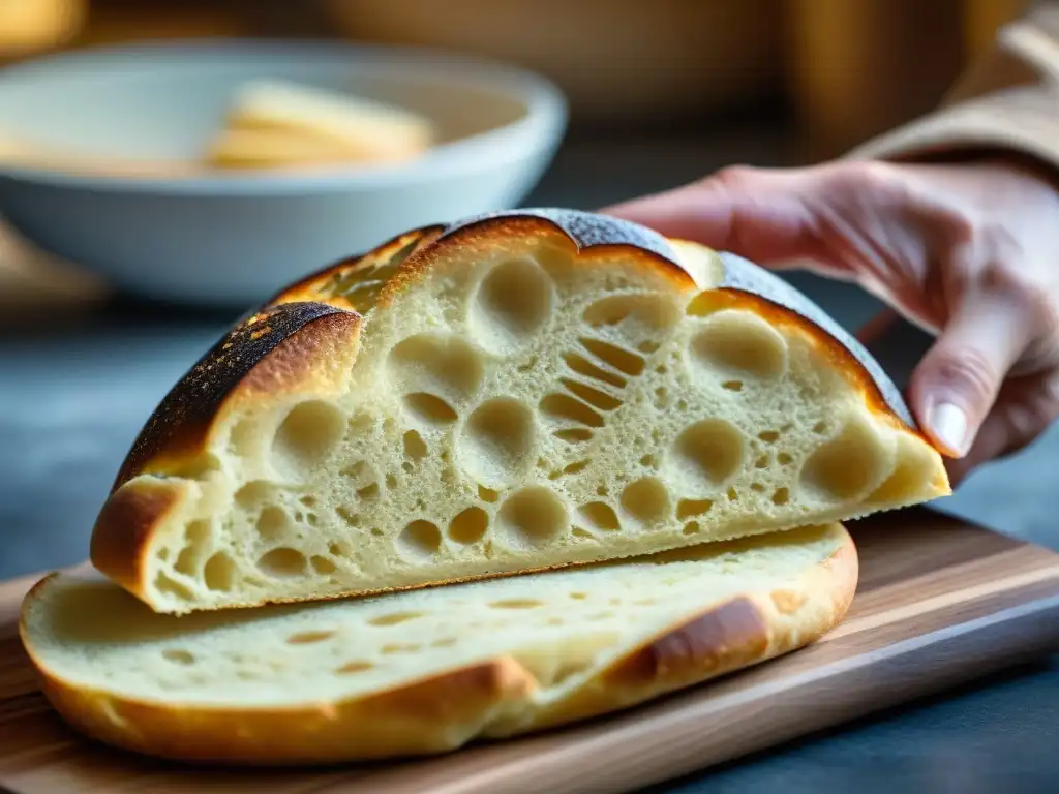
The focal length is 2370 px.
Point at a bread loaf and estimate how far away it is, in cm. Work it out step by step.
Pixel: (504, 420)
Edge pixels: (123, 470), (879, 368)
Size in pixels = √((879 - 123)² + (470 - 368)²) = 763 px
Actual size ≈ 20.0 cm
Depth = focal length × actual size / size in pixels = 2370 × 20.0 / 763 = 62.1 cm
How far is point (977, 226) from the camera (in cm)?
76.4
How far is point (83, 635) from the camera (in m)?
0.603
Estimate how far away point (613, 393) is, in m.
0.625
